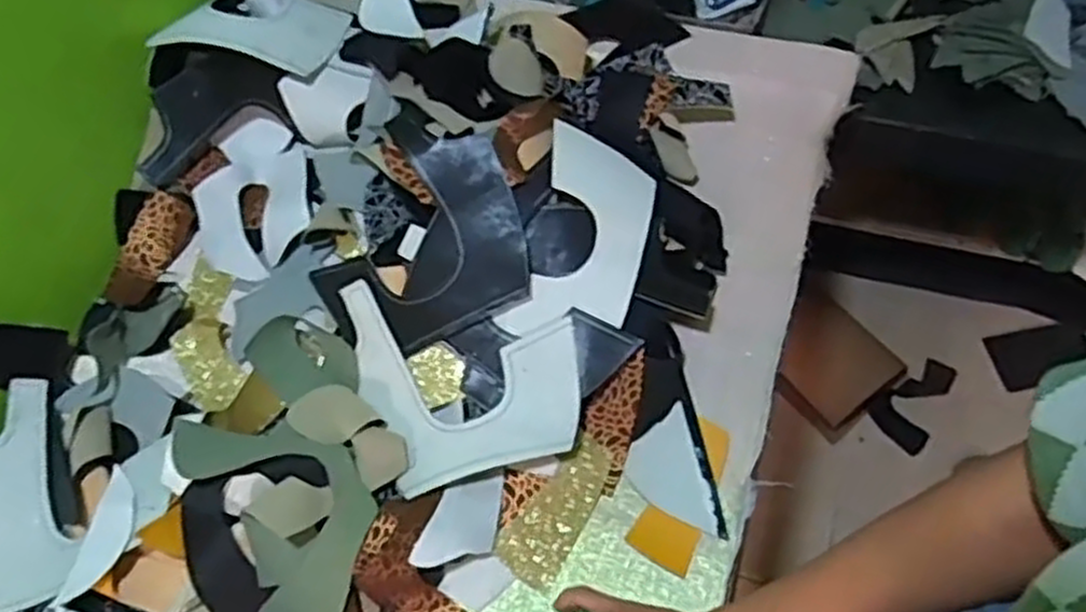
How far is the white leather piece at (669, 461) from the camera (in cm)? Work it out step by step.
Opposite edges: (680, 400), (721, 537)
Physical span ≈ 11.4 cm
Span in pixels = √((721 − 680)² + (537 − 400)²) = 143 px
Focal length ≈ 830 px
Distance = focal length × physical span ÷ span in pixels = 830 × 11.4 ÷ 143 = 66.2 cm
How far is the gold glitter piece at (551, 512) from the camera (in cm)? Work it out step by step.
Opposite edges: (609, 457), (511, 572)
Physical span ≈ 11.9 cm
Span in pixels = √((609 − 511)² + (572 − 457)²) = 151 px
Distance = focal length × physical span ÷ span in pixels = 830 × 11.9 ÷ 151 = 65.4 cm
